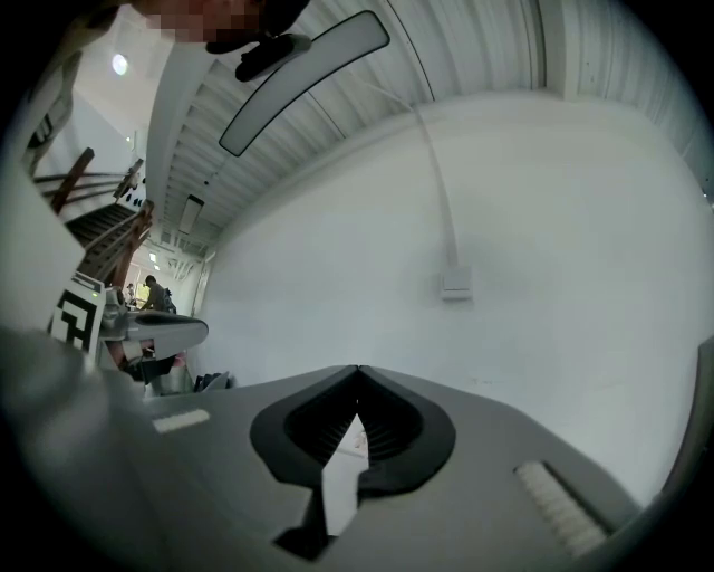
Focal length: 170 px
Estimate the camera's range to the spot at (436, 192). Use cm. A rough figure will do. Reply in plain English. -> The camera sees the spot at (436, 192) at a depth of 55 cm.
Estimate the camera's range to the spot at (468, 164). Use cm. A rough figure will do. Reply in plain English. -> The camera sees the spot at (468, 164) at a depth of 51 cm.
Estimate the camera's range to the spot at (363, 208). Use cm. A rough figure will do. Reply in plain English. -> The camera sees the spot at (363, 208) at a depth of 72 cm.
